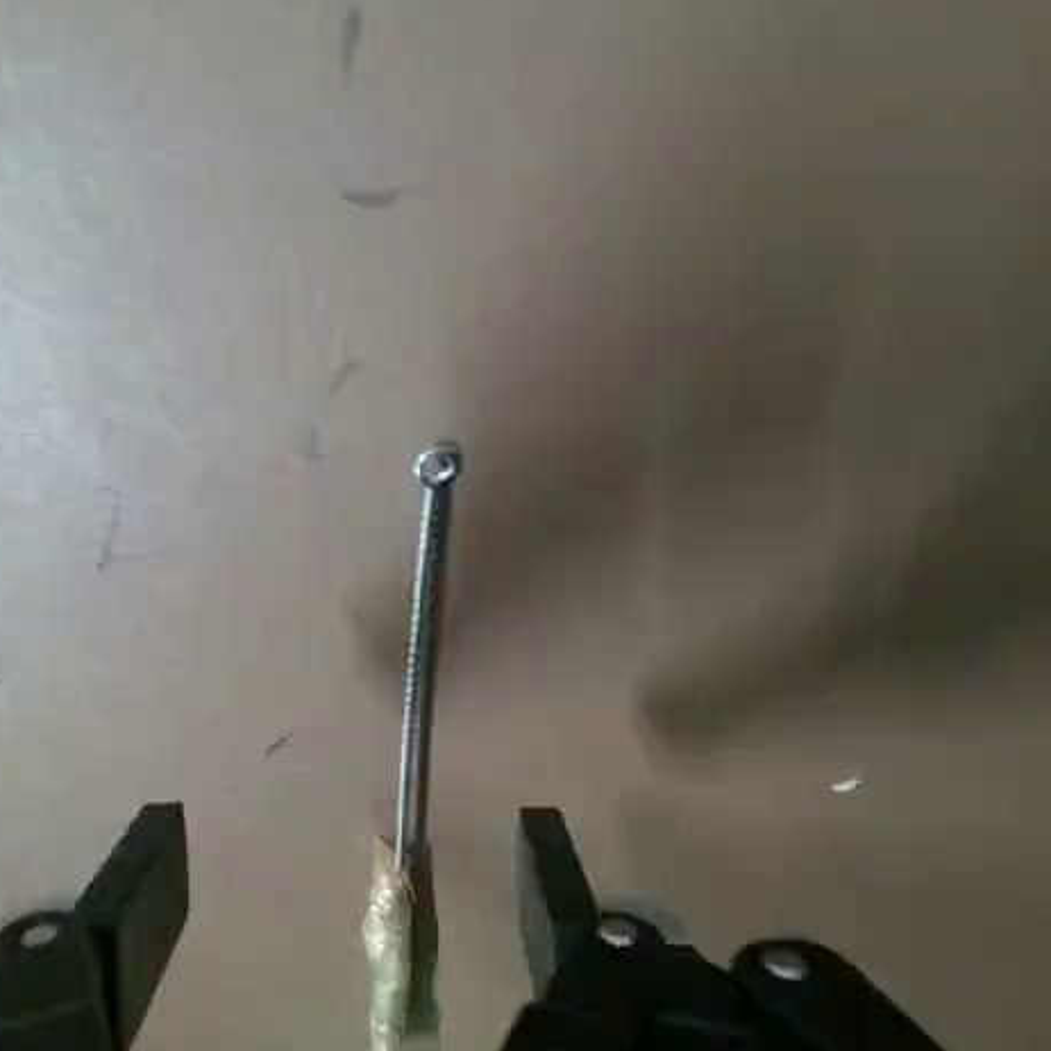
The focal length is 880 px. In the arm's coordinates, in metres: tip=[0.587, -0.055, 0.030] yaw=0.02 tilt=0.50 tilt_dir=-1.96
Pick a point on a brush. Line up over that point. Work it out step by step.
Brush: pixel (423, 666)
Going straight down, the gripper lands at: (392, 725)
Gap right in the picture ≈ 0.006 m
Gap up in the picture ≈ 0.018 m
Picture right, in the arm's axes = (cos(yaw), sin(yaw)) = (cos(0.02), sin(0.02)) = (1.000, 0.020)
Picture up, in the arm's axes = (-sin(yaw), cos(yaw)) = (-0.020, 1.000)
Move = gap right × picture right + gap up × picture up = 0.006 × (1.000, 0.020) + 0.018 × (-0.020, 1.000) = (0.006, 0.018) m
Target = tip + move = (0.587, -0.055) + (0.006, 0.018) = (0.593, -0.037) m
Distance to move = √(0.006² + 0.018²) = 0.019 m
Lined up before the move (within 0.02 m)? 0.019 < 0.02, so yes
